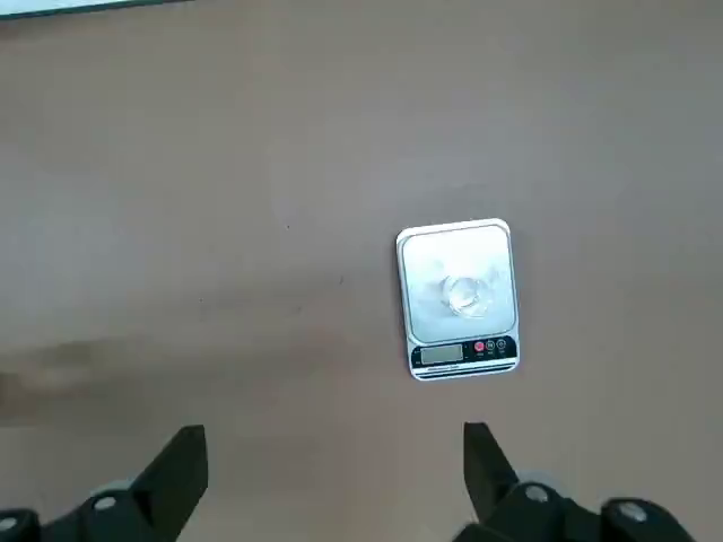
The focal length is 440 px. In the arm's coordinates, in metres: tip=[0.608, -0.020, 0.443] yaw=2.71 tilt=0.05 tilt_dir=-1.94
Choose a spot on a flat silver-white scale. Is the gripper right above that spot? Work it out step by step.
Flat silver-white scale: pixel (427, 315)
Where the gripper would land: (358, 291)
Gap right in the picture ≈ 0.088 m
Gap up in the picture ≈ -0.031 m
Picture right, in the arm's axes = (cos(yaw), sin(yaw)) = (cos(2.71), sin(2.71)) = (-0.908, 0.418)
Picture up, in the arm's axes = (-sin(yaw), cos(yaw)) = (-0.418, -0.908)
Move = gap right * picture right + gap up * picture up = 0.088 * (-0.908, 0.418) + (-0.031) * (-0.418, -0.908) = (-0.067, 0.065) m
Target = tip + move = (0.608, -0.020) + (-0.067, 0.065) = (0.541, 0.045) m
Distance to move = sqrt((-0.067)^2 + 0.065^2) = 0.093 m
Lined up (within 0.02 m)? 0.093 >= 0.02, so no
